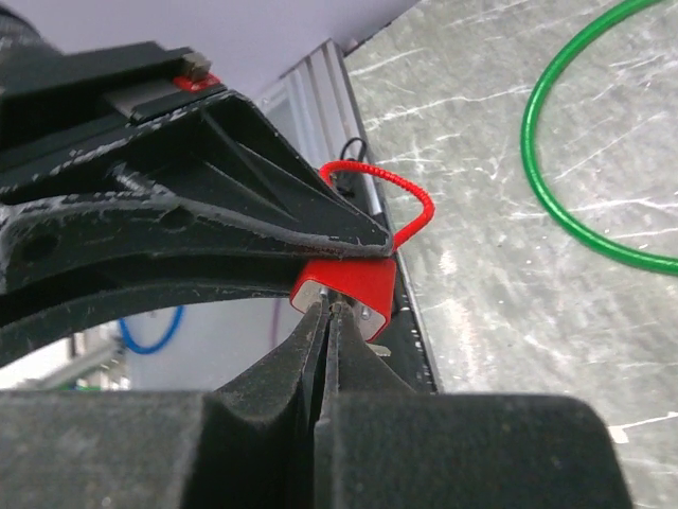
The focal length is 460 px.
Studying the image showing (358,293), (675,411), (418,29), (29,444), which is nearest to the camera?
(29,444)

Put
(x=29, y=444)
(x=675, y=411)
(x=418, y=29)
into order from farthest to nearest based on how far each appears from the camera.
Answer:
(x=418, y=29), (x=675, y=411), (x=29, y=444)

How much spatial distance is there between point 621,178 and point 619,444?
0.216 metres

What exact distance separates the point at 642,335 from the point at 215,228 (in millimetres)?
359

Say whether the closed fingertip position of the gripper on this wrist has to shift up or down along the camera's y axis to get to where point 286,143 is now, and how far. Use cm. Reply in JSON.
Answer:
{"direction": "up", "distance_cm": 5.9}

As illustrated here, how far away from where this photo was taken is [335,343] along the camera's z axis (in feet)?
0.341

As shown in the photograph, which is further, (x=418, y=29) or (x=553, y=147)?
(x=418, y=29)

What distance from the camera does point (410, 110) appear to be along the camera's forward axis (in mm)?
530

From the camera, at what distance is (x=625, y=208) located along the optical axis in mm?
378

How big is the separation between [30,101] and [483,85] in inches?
18.21

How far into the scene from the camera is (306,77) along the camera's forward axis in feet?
2.105

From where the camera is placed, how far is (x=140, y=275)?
0.138 meters

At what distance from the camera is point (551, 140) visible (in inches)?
16.81

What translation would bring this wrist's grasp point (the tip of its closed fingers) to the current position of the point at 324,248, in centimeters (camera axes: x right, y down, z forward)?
(-0.2, -2.0, 0.5)

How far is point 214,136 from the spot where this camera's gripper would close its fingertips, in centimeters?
6.8

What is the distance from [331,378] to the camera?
0.084 m

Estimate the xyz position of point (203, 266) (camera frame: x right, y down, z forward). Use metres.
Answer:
(-0.044, 0.004, 0.151)

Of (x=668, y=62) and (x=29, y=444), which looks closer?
(x=29, y=444)

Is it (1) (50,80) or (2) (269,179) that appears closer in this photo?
(1) (50,80)

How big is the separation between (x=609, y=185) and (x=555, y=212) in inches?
1.94

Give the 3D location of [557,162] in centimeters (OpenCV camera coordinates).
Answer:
(20.3, -8.5, 42.0)

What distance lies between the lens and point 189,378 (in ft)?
2.139

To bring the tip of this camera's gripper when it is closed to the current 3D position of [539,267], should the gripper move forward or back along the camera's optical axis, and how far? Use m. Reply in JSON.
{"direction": "forward", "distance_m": 0.260}

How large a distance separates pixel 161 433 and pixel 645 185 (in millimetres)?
439

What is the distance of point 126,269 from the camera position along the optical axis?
5.37 inches

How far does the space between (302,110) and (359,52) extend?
0.353 feet

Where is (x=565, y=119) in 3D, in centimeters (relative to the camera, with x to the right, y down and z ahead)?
(21.2, -12.7, 42.4)
